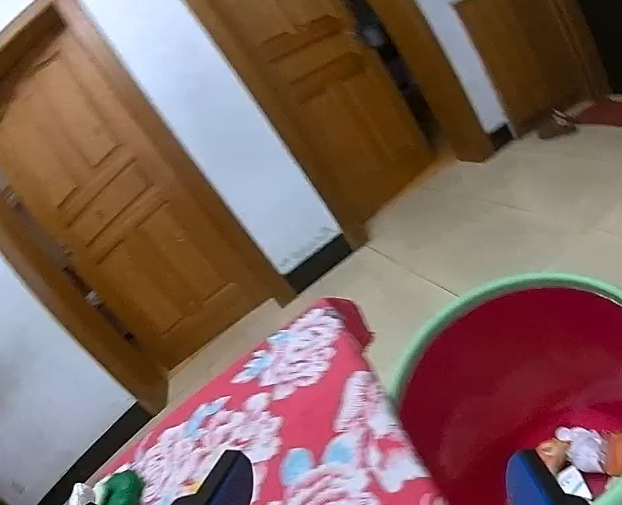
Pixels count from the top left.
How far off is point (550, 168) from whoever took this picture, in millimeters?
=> roughly 1671 mm
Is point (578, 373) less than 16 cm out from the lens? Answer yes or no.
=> no
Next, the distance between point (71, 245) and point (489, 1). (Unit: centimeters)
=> roughly 259.1 cm
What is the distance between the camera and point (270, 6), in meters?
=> roughly 1.984 m
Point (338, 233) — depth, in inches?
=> roughly 80.1 in
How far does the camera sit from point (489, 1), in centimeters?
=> roughly 186.9 cm
